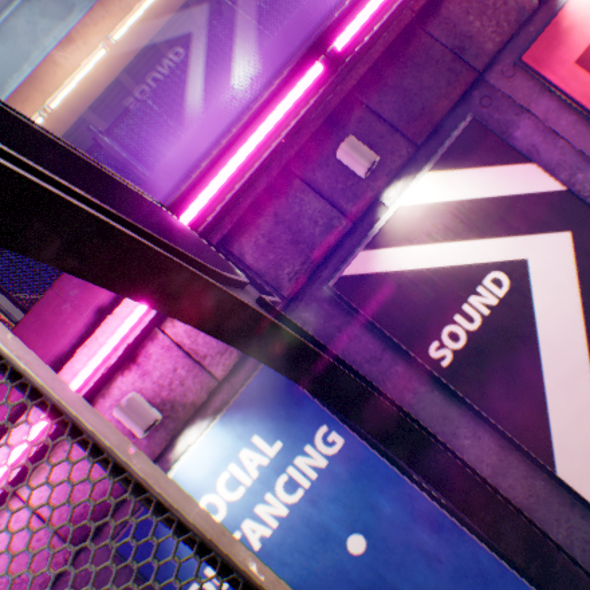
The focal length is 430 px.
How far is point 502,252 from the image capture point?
463 cm

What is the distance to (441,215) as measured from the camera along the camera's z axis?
475cm

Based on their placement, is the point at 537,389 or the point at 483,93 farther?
the point at 483,93

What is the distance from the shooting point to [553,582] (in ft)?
10.1

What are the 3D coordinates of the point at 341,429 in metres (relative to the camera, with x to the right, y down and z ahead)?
(0.53, 1.48, 4.82)

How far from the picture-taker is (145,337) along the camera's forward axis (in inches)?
208

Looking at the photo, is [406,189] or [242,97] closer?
[406,189]

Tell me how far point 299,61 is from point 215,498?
4.67 metres

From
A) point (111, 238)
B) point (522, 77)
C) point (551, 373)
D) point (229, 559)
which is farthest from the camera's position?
point (522, 77)

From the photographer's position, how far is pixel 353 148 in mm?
4612

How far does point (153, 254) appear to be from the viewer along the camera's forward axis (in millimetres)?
2199

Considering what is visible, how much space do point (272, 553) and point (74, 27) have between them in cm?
1225

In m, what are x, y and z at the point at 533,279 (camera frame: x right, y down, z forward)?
(2.71, -0.18, 4.57)

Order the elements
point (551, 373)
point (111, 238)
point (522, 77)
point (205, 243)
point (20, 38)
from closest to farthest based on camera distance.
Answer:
point (111, 238), point (205, 243), point (551, 373), point (522, 77), point (20, 38)

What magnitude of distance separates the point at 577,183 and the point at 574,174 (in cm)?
10

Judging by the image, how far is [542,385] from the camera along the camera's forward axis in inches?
178

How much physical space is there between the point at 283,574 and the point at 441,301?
342 cm

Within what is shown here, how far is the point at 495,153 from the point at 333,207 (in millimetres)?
2006

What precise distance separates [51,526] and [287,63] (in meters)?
5.40

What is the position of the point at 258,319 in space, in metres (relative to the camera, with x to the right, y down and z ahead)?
(-0.22, 0.15, 2.84)

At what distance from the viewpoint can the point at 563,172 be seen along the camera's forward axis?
185 inches

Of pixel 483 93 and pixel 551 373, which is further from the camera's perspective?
pixel 483 93

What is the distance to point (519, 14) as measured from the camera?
4802 mm
